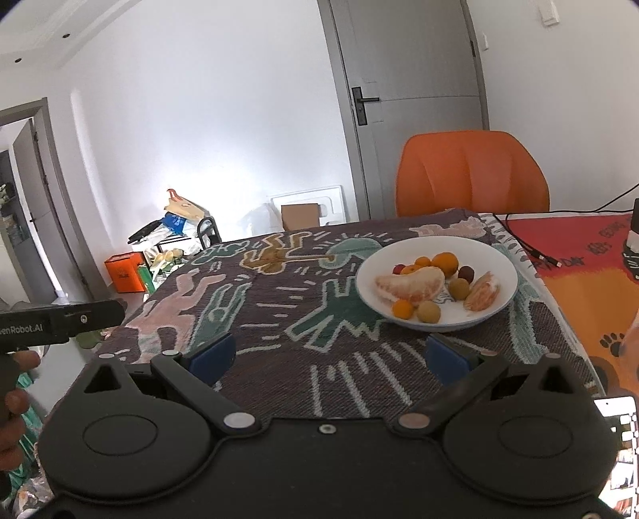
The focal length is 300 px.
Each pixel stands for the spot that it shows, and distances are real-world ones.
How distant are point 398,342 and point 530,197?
69.9 centimetres

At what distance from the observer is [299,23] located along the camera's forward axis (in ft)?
4.411

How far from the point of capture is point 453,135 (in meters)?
0.795

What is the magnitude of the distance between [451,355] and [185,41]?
7.448ft

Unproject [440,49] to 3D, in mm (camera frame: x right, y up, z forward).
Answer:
(658, 1253, 1317)

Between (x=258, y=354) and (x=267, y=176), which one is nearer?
(x=258, y=354)

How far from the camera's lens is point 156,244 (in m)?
2.006

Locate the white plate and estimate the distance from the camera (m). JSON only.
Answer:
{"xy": [499, 256], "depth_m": 0.357}

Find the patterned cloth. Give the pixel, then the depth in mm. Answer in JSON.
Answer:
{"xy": [256, 319], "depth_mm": 398}

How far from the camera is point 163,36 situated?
1397mm

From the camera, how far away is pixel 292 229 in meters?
1.915

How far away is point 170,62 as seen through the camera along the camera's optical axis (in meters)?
1.502

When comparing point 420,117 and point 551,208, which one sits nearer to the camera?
point 551,208

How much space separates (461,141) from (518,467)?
0.936 metres

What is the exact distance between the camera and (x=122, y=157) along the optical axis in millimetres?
1874

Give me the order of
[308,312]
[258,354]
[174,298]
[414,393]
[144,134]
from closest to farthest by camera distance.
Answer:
[414,393] < [258,354] < [308,312] < [174,298] < [144,134]

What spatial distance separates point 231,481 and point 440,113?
6.125 feet

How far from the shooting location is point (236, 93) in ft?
5.256

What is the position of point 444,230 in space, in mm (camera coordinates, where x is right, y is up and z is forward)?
(219, 63, 528)
